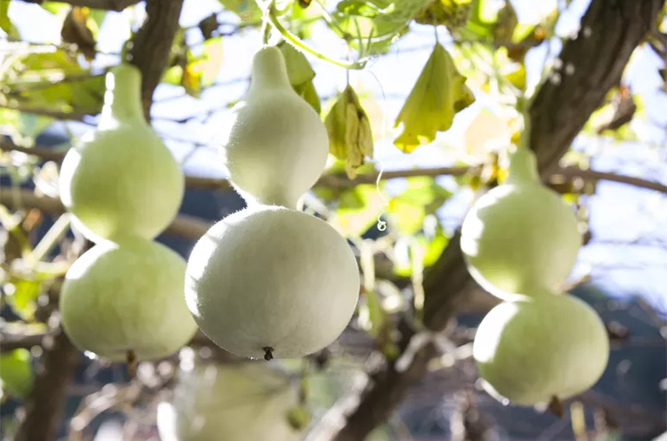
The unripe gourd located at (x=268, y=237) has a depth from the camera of 728 millimetres.
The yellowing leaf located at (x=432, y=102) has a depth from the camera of 956 millimetres.
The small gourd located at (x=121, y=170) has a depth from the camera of 940 millimetres.
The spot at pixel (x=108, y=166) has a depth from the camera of 938 millimetres.
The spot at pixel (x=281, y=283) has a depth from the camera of 719 millimetres.
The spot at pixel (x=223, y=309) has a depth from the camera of 726 millimetres.
